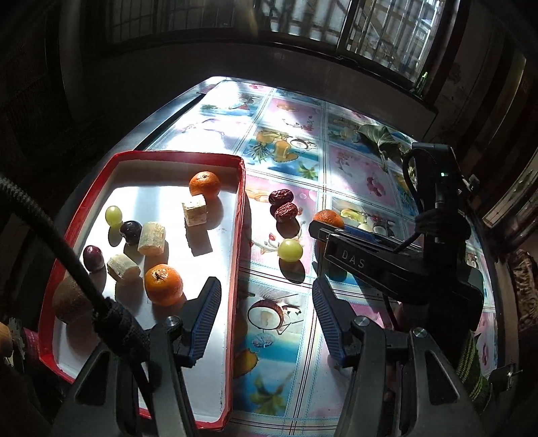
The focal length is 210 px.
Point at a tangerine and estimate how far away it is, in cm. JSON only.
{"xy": [204, 182], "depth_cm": 22.3}
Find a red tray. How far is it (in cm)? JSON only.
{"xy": [148, 184], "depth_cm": 24.8}
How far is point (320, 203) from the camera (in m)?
0.278
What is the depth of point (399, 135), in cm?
47.5
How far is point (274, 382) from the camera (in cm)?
14.8
